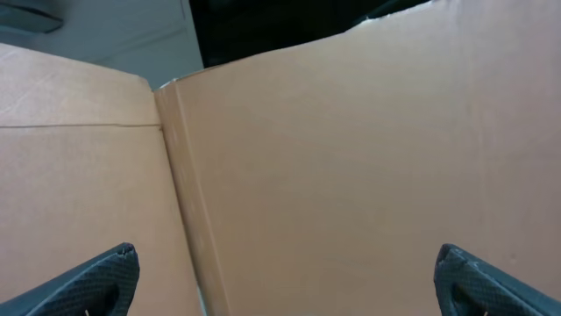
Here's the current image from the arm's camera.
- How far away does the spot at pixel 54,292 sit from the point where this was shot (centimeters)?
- 6.3 cm.
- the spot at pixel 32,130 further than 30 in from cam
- No.
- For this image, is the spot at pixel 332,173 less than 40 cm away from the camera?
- No.
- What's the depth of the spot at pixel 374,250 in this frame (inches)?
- 26.0 in.
